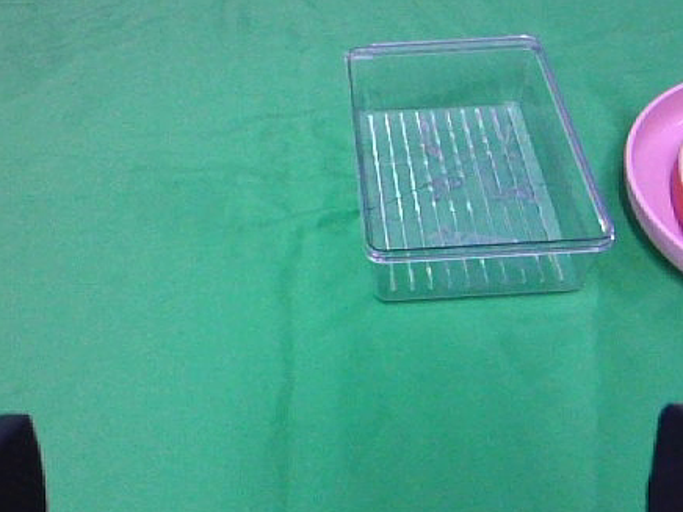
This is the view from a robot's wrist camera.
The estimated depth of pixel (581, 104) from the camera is 563 mm.
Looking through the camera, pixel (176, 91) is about 585 mm away.
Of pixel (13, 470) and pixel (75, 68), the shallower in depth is pixel (13, 470).
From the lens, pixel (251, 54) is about 614 mm away.
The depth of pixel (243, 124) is 558 mm.
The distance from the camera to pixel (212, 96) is 579 mm.
